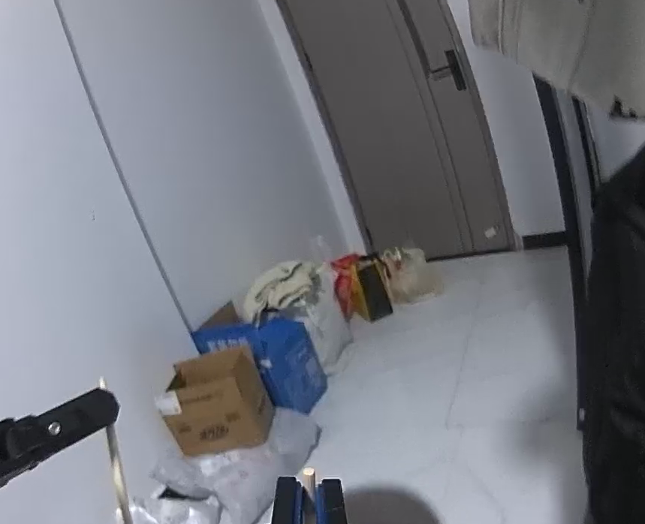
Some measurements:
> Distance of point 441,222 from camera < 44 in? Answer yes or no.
No.
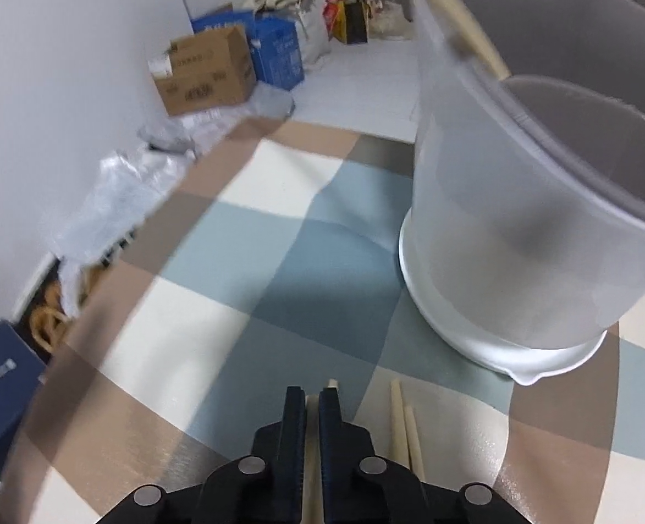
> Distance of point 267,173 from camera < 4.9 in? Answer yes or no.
No.
